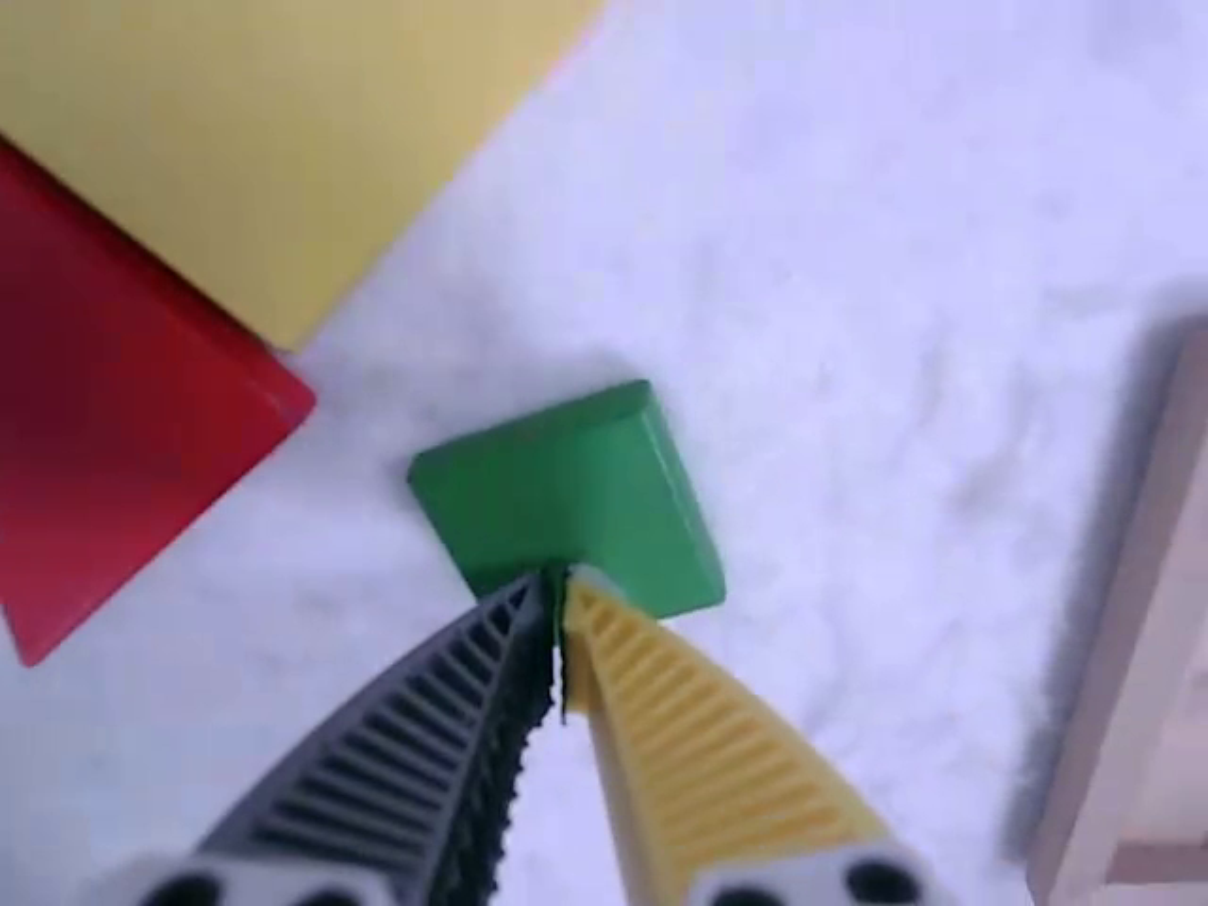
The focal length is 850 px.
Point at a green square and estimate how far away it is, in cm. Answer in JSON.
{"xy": [569, 497], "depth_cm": 11.9}
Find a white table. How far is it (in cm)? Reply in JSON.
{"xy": [850, 244], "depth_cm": 10.8}
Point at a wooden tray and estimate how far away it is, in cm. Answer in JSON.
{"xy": [1133, 625], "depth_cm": 12.8}
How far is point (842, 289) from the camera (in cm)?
11.1
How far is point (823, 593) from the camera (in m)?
0.136
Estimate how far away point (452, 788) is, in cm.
8.6
